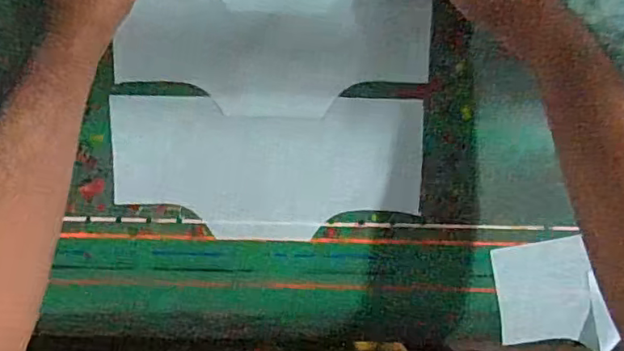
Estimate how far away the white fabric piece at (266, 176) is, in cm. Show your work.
Edge pixels: (114, 166), (422, 170)
Physical size: about 29.7 cm
Apparent size = sqrt((422 - 114)^2 + (170 - 166)^2) = 308 px
Focal length: about 560 px
Distance = focal length * physical size / apparent size = 560 * 29.7 / 308 = 54.0 cm
